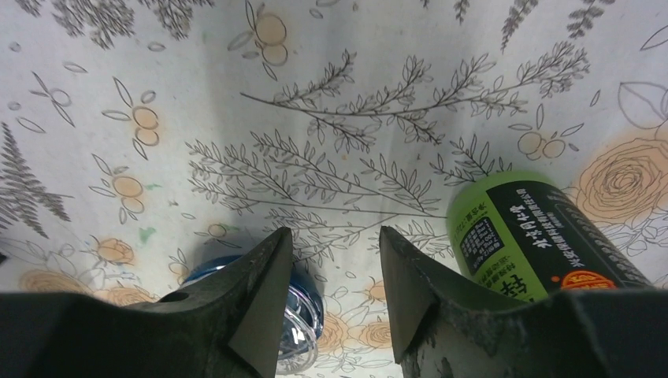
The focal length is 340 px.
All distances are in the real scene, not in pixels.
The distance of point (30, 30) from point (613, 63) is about 0.200m.
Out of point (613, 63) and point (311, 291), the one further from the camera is point (311, 291).
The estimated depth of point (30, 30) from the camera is 0.116m.
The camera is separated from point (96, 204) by 0.155m.
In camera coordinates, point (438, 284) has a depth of 0.084m.
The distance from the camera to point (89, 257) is 0.174m.
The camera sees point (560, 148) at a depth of 0.133m.
